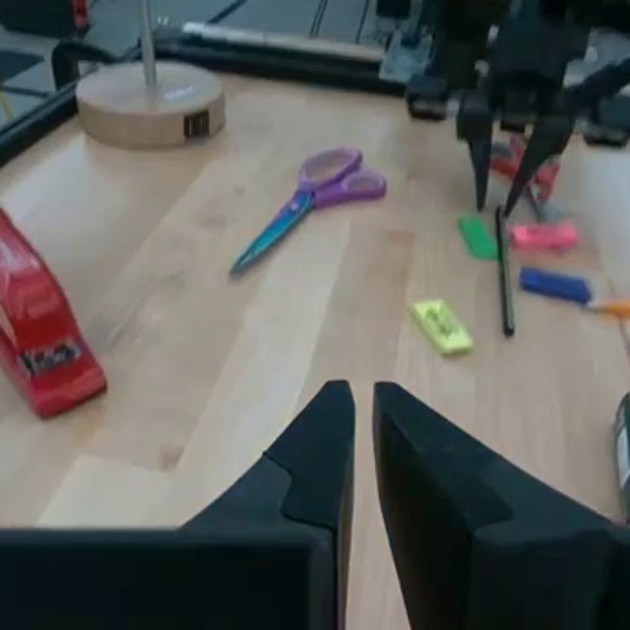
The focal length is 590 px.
**In the photo, is the purple-teal scissors further right or further left than the green eraser at (474, 230)?**
Left.

**Please indicate whether the pink eraser at (550, 235) is to the left or right of the robot's gripper in the image.**
Right.

**To land on the purple-teal scissors, should the yellow eraser at (441, 326) move up or down on screen?**
Up.

**From the green eraser at (474, 230), is the yellow eraser at (441, 326) down or up in the frame?**
Down.

**The yellow eraser at (441, 326) is the destination. Which way should the purple-teal scissors be pushed: left or right?**
Right.

**right or left: where does the blue eraser at (567, 286) have to go to get to the yellow eraser at (441, 326)?**
Left.

